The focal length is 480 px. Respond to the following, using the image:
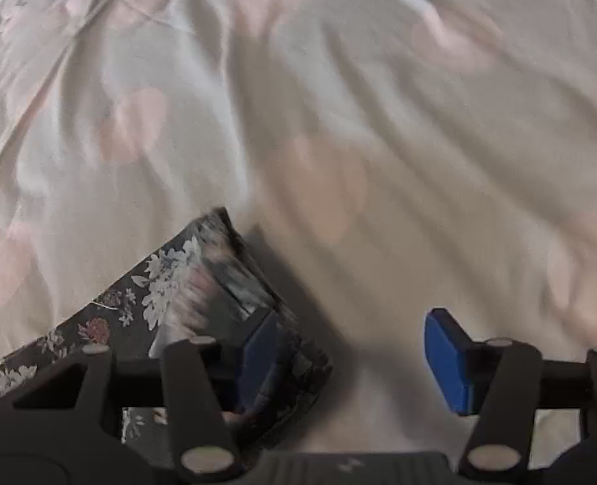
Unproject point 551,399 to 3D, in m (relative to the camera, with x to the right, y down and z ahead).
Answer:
(0.047, 0.031, 0.081)

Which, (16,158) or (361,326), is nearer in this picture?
(361,326)

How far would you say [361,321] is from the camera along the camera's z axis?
0.238 m

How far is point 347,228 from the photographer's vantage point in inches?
10.36

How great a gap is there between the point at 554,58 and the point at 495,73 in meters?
0.044

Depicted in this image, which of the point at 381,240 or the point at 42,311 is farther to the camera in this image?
the point at 42,311

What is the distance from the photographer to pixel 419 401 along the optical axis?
21.2cm

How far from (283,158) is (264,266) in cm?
7.2

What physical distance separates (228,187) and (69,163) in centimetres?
16.4

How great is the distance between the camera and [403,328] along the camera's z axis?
0.230 m

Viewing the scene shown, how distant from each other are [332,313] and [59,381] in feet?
0.575

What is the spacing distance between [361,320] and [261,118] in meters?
0.156

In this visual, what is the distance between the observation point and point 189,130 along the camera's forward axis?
0.337 m

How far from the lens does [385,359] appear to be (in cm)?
22.6

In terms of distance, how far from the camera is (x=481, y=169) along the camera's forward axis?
0.825ft

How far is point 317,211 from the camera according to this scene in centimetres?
27.4

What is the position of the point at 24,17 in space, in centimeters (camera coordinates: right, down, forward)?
(-43.5, -33.0, 60.6)

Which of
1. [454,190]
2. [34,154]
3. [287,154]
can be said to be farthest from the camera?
[34,154]

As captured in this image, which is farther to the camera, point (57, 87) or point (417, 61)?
point (57, 87)

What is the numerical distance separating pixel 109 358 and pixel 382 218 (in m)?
0.194

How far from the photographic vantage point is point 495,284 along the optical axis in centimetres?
22.4

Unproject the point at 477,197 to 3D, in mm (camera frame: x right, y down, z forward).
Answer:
(95, -23, 246)

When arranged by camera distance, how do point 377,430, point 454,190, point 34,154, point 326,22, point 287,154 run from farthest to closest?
point 34,154
point 326,22
point 287,154
point 454,190
point 377,430
